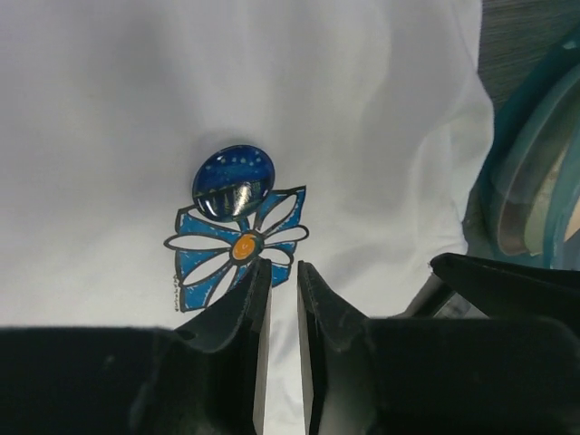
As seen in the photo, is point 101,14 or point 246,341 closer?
point 246,341

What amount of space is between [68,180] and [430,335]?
0.484 feet

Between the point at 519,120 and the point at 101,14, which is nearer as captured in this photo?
the point at 101,14

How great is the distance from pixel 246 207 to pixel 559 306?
0.143 m

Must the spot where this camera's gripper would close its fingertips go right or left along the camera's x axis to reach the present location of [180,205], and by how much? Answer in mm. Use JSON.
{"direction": "left", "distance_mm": 49}

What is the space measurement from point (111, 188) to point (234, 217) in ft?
0.198

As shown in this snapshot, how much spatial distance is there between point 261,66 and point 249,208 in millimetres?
70

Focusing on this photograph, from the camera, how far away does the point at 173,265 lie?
0.600 ft

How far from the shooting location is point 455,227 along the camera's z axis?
0.246 meters

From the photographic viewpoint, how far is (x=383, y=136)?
19.1 cm

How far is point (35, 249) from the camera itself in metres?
0.144

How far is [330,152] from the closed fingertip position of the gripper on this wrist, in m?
0.072

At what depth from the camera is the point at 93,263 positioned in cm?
16.0

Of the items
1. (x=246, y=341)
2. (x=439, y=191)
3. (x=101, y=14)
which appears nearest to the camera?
(x=246, y=341)

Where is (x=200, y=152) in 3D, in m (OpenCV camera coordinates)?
(-0.040, -0.030, 0.160)

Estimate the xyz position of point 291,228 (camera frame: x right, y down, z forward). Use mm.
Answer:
(0, 6, 209)

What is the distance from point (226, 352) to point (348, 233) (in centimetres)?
19.3

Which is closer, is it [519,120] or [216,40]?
[216,40]

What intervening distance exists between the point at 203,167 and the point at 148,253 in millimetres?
51

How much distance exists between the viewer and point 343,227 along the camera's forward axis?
8.95 inches

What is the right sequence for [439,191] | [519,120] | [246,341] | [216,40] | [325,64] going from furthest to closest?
1. [519,120]
2. [439,191]
3. [325,64]
4. [216,40]
5. [246,341]

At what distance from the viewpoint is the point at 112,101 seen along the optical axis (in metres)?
0.133

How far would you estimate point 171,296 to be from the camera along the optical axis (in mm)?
192

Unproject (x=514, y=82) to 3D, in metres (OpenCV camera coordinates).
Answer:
(0.174, -0.107, 0.274)

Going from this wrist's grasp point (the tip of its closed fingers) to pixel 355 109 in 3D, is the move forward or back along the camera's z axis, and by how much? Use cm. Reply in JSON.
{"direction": "forward", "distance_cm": 3.0}

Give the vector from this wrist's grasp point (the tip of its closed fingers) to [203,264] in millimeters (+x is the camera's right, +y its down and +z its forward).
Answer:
(-44, 6, 42)

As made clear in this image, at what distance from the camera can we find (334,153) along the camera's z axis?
0.628 ft
